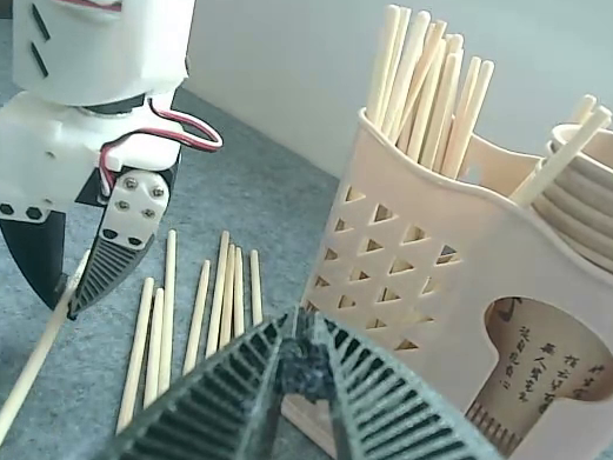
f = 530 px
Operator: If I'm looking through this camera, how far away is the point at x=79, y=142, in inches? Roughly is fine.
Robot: 8
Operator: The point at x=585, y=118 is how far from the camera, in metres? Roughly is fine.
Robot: 0.21
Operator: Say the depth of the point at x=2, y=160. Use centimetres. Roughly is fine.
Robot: 20
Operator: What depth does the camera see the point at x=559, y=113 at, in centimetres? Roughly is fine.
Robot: 41
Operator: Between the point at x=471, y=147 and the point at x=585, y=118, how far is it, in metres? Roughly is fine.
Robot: 0.05
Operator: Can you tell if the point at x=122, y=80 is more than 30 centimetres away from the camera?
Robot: no
